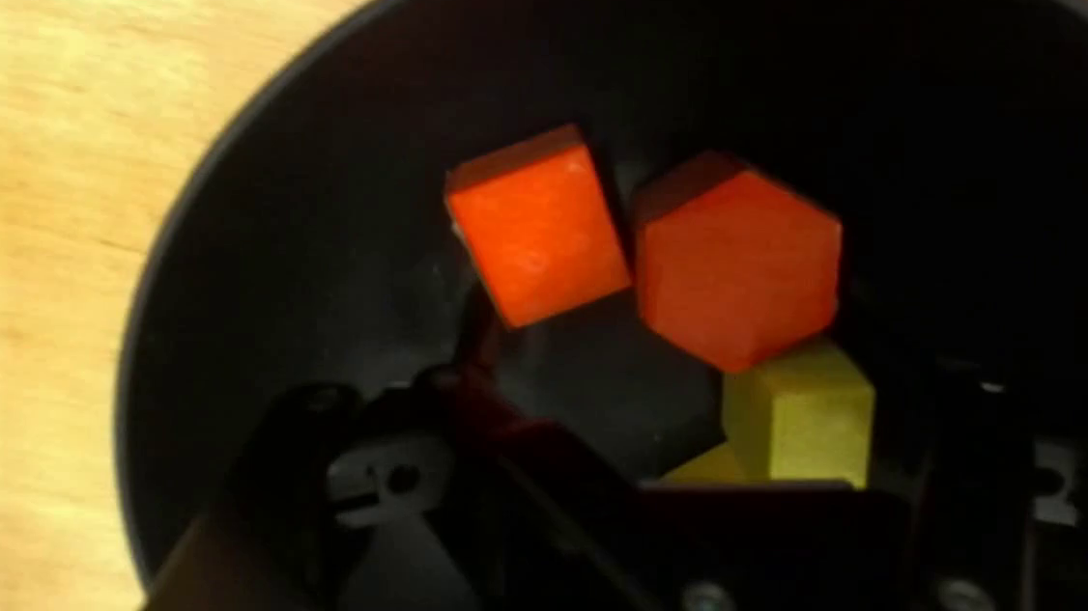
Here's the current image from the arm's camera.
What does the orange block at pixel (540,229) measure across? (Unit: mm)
28 mm
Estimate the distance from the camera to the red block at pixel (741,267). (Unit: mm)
132 mm
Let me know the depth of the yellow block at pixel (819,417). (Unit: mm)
132 mm
